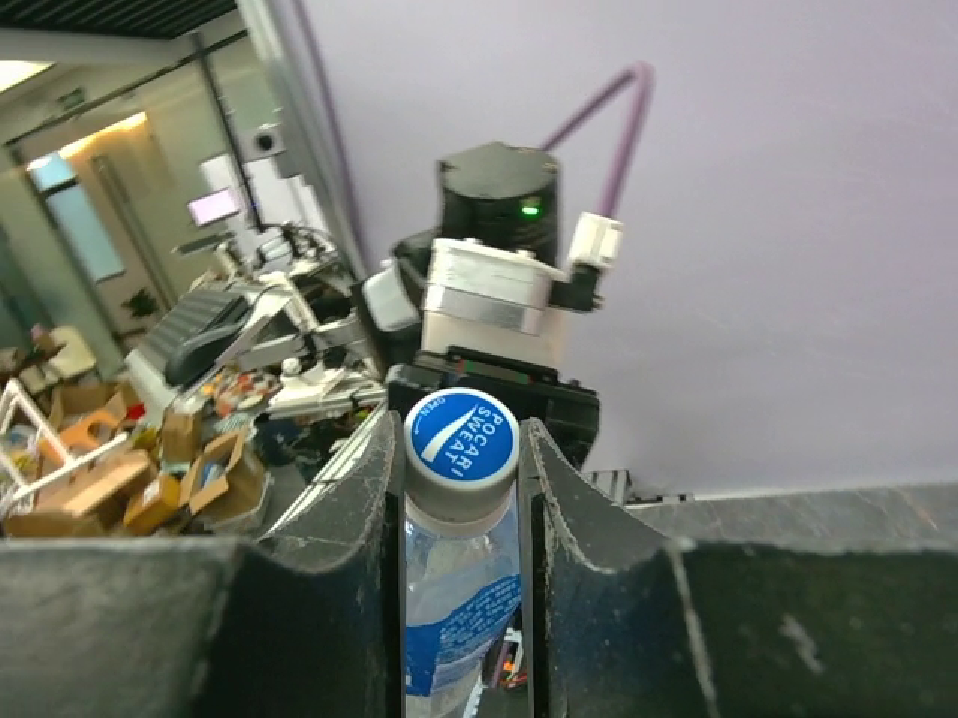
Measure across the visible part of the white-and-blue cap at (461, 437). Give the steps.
Real size: about 3.2 cm
Edges: (461, 388), (461, 522)
Size in the image = 522 - 388 = 134 px
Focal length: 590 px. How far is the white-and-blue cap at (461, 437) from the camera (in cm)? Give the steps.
Distance = focal length * real size / size in the image = 590 * 3.2 / 134 = 14.1 cm
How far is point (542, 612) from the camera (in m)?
0.089
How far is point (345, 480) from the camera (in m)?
0.102
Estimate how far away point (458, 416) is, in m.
0.141
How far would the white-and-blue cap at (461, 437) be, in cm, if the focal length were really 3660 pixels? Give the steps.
Distance = focal length * real size / size in the image = 3660 * 3.2 / 134 = 87.4 cm
